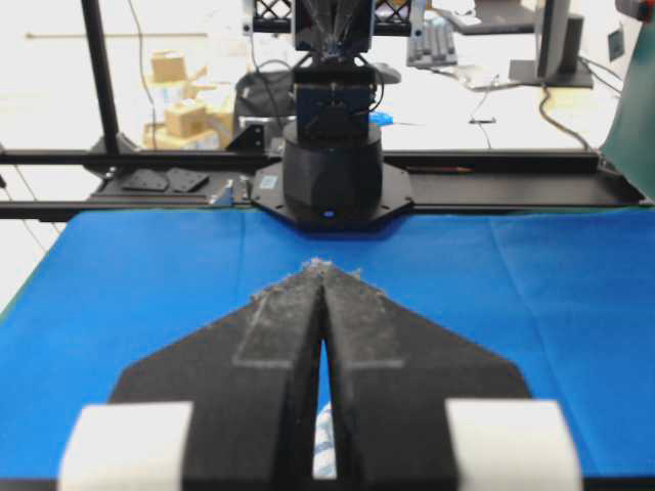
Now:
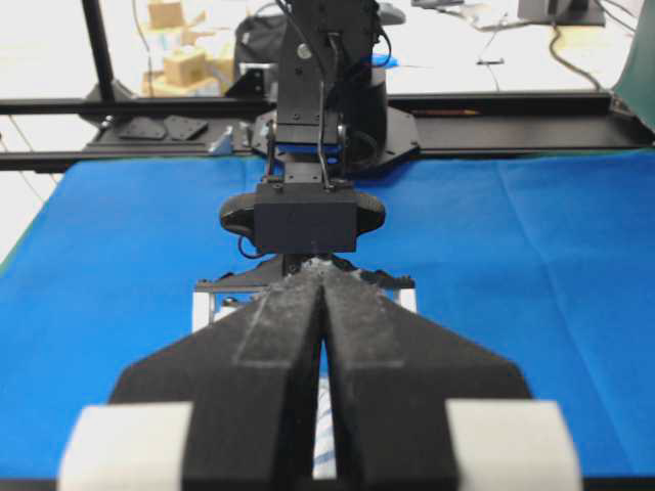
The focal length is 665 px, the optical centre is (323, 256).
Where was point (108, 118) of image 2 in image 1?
[112, 169]
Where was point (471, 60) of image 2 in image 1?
[463, 119]
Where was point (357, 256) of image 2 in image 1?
hidden
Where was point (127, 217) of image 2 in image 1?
[128, 266]
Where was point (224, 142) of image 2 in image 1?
[225, 195]
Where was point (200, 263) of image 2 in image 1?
[198, 312]
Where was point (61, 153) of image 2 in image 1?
[66, 203]
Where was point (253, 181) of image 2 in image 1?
[252, 233]
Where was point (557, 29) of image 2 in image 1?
[547, 90]
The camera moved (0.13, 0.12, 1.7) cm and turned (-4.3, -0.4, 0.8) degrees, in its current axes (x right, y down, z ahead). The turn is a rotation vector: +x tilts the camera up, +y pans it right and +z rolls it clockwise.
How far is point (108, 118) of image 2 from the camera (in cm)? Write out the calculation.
Match in image 1: (112, 169)
Lens distortion: small
Corrected for the turn = (112, 169) rotated by (4.3, 0.4, -0.8) degrees = (113, 121)
Parallax in x = 113 − 108 = 5 px, too small to triangulate
Depth by eye ≈ 91.5 cm
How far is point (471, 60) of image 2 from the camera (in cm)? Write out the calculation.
Match in image 1: (463, 119)
Lens distortion: small
Corrected for the turn = (463, 119) rotated by (4.3, 0.4, -0.8) degrees = (468, 64)
Parallax in y = 64 − 60 = 4 px, too small to triangulate
Depth by eye ≈ 121.4 cm
